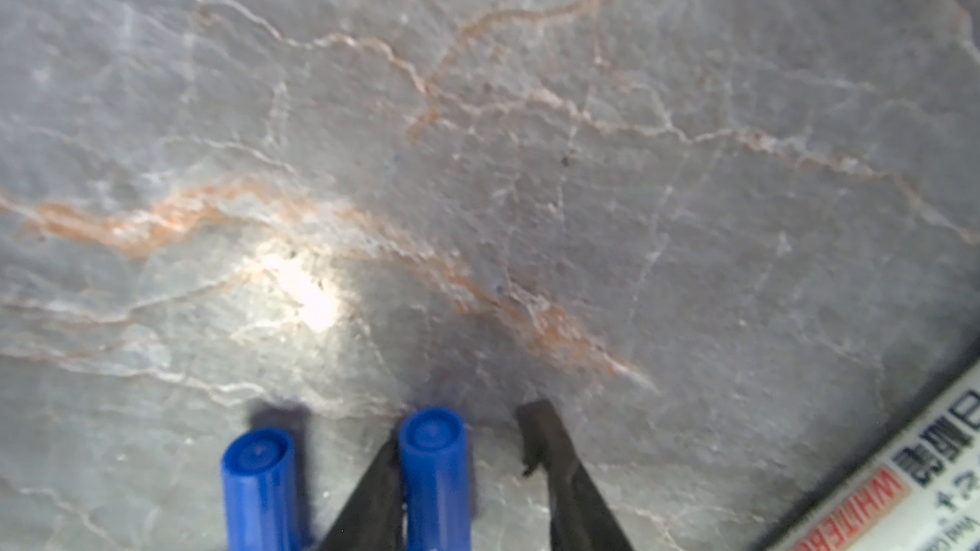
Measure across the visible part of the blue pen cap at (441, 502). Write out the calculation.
Actual span: about 1.3 cm
Endpoints: (407, 506), (473, 499)
Span in pixels = sqrt((473 - 407)^2 + (506 - 499)^2) = 66 px
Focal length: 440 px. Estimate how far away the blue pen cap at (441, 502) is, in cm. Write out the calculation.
Depth = focal length * actual span / span in pixels = 440 * 1.3 / 66 = 8.7 cm
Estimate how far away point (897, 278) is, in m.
0.09
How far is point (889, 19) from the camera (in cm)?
7.2
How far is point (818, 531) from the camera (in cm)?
9.5
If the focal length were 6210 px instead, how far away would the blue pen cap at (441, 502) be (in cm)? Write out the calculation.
Depth = focal length * actual span / span in pixels = 6210 * 1.3 / 66 = 122.3 cm
